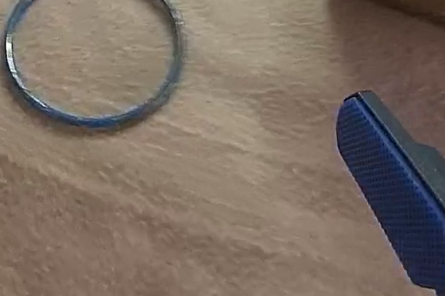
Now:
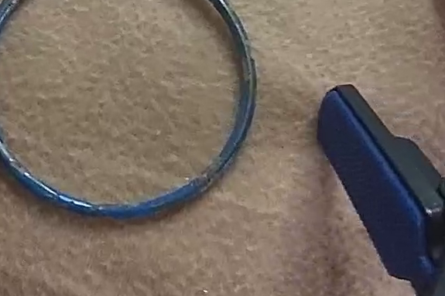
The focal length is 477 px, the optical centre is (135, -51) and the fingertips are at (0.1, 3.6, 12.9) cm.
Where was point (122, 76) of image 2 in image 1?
[99, 42]
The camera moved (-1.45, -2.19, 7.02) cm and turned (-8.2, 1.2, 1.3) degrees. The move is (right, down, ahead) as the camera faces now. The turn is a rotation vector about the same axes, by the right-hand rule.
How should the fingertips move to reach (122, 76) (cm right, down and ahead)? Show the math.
Match in image 1: (99, 42)
Lens distortion: small
Without the rotation = (99, 42) rotated by (8.2, -1.2, -1.3) degrees = (91, -26)
Parallax in y = -26 - 76 = -102 px
Pixels from centre = -26 - (-51) = 25 px
Depth = (focal length * move down - pixels from centre * move ahead) / parallax = (477 * (-2.19) - 25 * 7.02) / (-102) = (-1044.63 - 175.5) / (-102) = -1220.13 / (-102) = 12.0 cm
Right of the camera = (x - centre x) * depth / focal length = (122 - 135) * 12.0 / 477 = -0.3 cm
Down from the camera = (y - centre y) * depth / focal length = (76 - (-51)) * 12.0 / 477 = 3.2 cm
Offset = (right, down, depth) - fingertips = (-0.3, 3.2, 12.0) - (0.1, 3.6, 12.9) = (-0.4, -0.4, -0.9) cm
Would the fingertips close on that exact spot? yes
